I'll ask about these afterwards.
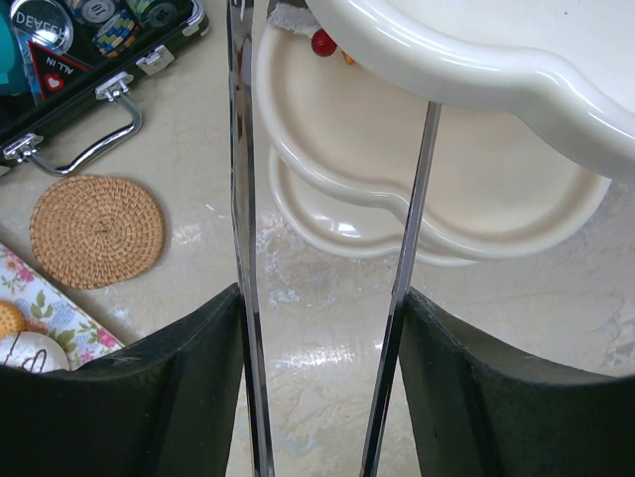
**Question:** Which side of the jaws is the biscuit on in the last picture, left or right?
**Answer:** left

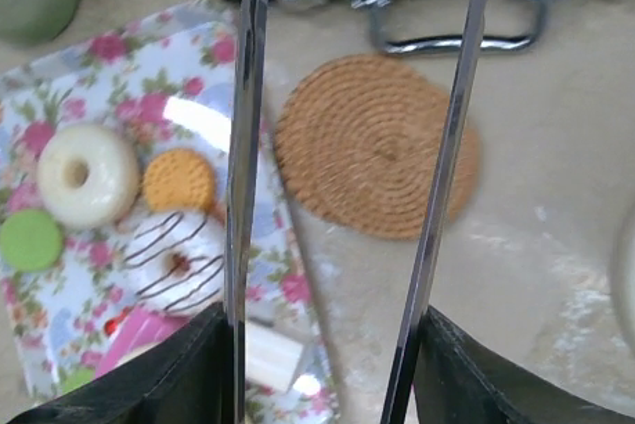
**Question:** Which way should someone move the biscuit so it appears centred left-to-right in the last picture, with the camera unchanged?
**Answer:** right

